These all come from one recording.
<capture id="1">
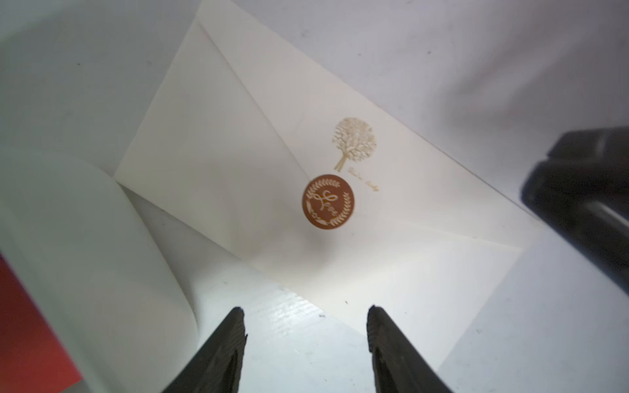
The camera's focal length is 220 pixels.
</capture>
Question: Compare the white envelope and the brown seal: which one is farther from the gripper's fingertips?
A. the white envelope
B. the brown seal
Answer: A. the white envelope

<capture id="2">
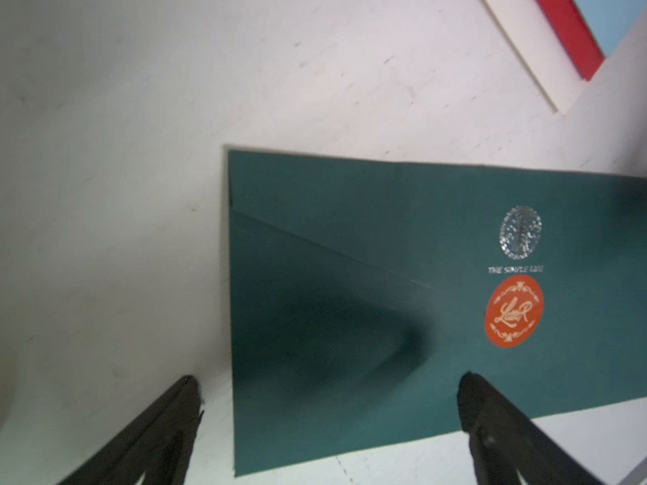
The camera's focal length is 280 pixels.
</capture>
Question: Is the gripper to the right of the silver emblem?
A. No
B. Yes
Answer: A. No

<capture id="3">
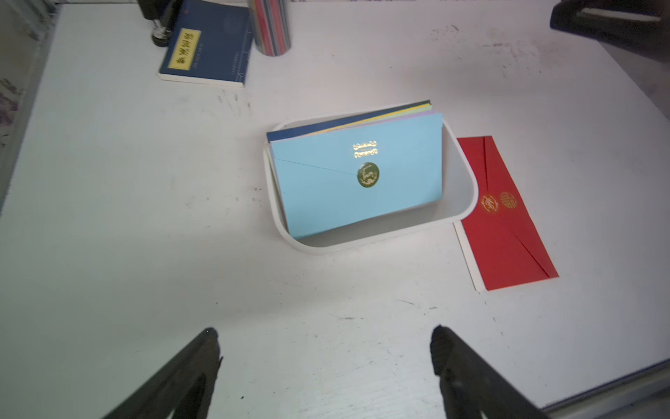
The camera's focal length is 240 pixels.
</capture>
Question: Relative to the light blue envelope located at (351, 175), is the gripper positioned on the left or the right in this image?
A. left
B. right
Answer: A. left

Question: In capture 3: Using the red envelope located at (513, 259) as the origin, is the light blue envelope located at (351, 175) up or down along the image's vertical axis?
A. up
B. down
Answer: A. up

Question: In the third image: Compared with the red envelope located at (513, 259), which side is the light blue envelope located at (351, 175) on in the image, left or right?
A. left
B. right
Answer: A. left

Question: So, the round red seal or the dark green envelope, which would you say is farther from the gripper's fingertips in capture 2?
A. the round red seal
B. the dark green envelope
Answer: A. the round red seal

